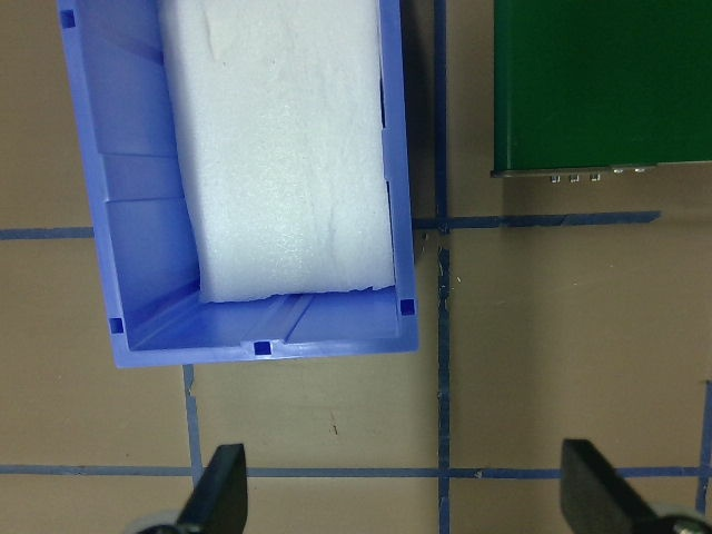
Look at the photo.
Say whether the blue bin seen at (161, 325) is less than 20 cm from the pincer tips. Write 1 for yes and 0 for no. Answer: 0
